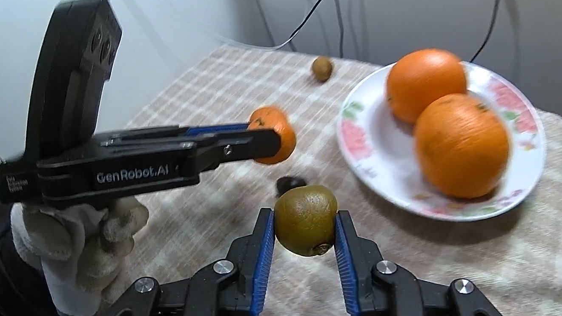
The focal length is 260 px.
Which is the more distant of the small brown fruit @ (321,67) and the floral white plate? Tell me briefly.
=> The more distant is the small brown fruit.
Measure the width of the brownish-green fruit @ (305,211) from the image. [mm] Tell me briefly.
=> About 27 mm.
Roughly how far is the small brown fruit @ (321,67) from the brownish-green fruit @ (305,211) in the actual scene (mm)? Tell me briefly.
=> About 234 mm, straight-line.
